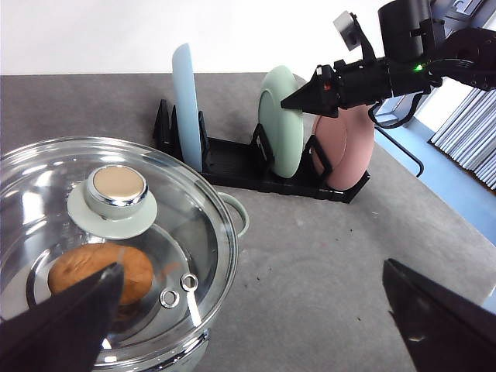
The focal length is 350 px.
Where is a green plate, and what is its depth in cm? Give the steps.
Pixel: (283, 124)
Endpoints: (275, 67), (286, 177)
Size in the image = √((286 − 275)² + (177 − 67)²) = 111 px
Actual size ≈ 19.0 cm
Depth = focal length × actual size / size in the image = 350 × 19.0 / 111 = 59.9 cm
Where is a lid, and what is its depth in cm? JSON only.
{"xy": [188, 243], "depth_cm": 43.4}
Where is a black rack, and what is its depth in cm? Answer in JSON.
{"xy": [233, 164], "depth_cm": 67.3}
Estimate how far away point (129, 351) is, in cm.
26.3
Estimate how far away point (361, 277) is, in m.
0.597
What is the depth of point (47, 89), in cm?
63.7
